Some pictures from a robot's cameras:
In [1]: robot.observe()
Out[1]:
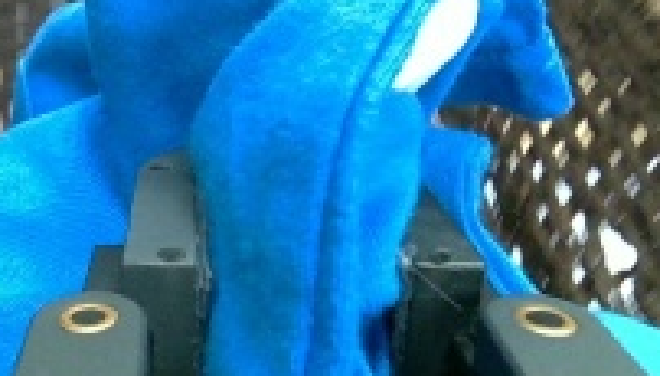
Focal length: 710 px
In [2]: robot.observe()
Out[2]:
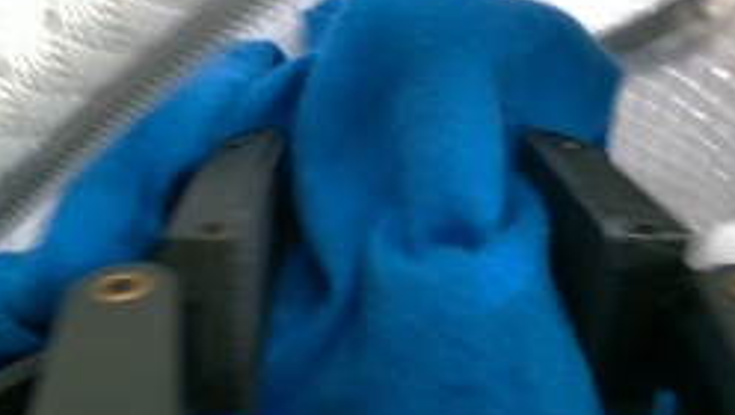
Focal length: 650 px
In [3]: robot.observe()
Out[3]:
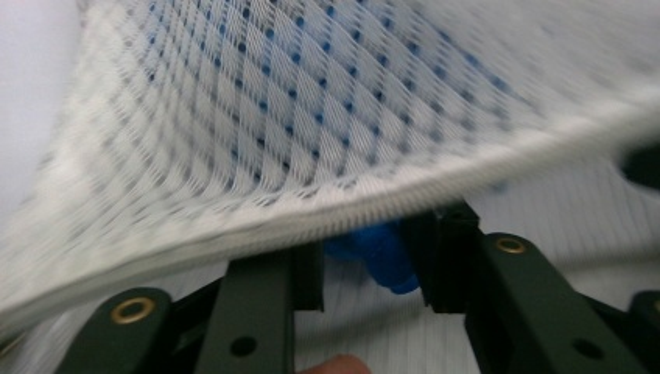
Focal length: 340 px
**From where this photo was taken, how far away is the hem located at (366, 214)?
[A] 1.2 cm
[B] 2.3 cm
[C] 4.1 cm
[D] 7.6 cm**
D

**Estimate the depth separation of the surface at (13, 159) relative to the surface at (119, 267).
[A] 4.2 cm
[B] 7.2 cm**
A

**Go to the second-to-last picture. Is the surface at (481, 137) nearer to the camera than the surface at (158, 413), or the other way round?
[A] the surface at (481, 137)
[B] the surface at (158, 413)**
B

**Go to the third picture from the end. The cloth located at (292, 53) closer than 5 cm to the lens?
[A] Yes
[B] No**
B

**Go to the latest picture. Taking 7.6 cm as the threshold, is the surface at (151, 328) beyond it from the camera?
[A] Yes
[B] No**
B

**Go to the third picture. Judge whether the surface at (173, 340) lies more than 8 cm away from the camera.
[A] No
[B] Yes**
A

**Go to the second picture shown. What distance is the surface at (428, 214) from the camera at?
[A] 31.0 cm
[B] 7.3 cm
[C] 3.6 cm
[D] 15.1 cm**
B

